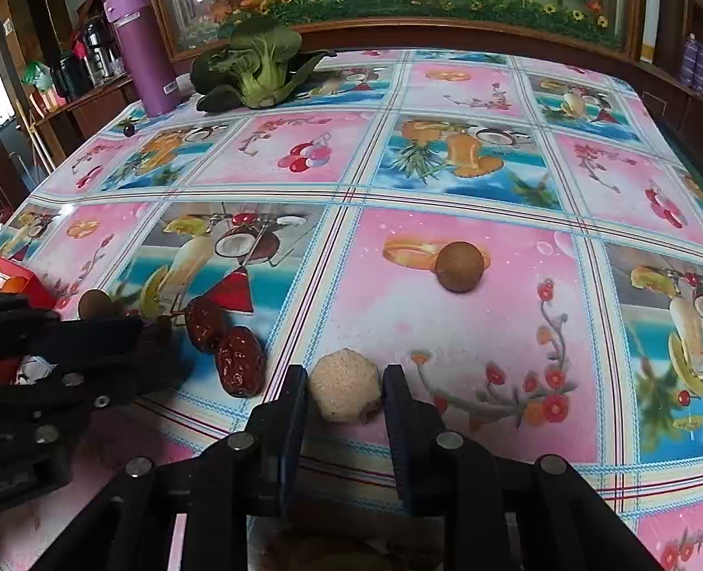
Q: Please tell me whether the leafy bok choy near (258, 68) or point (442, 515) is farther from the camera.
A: The leafy bok choy near (258, 68).
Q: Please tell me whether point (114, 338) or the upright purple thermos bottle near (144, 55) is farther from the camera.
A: The upright purple thermos bottle near (144, 55).
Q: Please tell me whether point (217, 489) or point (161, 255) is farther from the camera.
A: Point (161, 255).
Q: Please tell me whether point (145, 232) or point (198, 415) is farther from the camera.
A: Point (145, 232).
